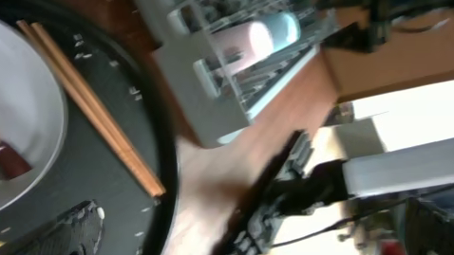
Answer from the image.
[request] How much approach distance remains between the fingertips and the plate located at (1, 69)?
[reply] 0.203 meters
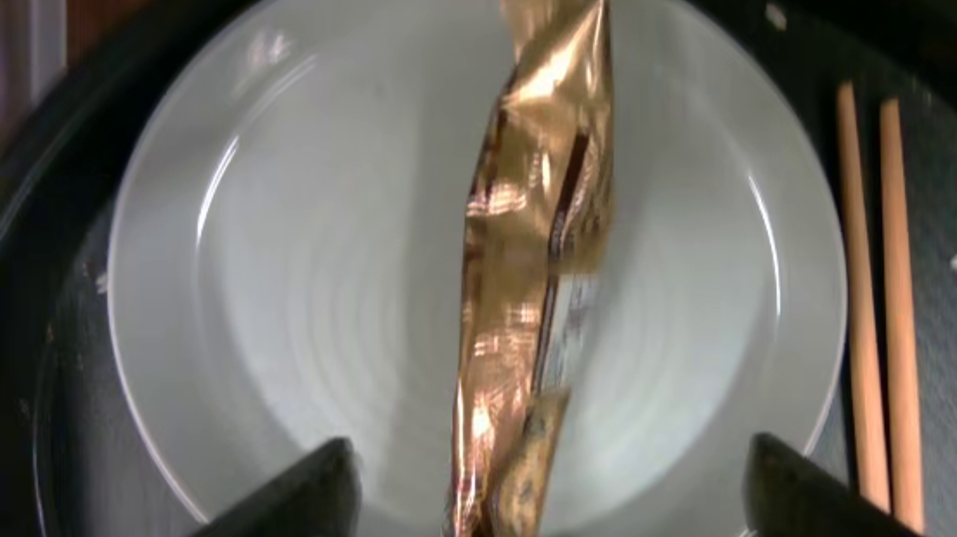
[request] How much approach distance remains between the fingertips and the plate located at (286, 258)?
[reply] 0.073 meters
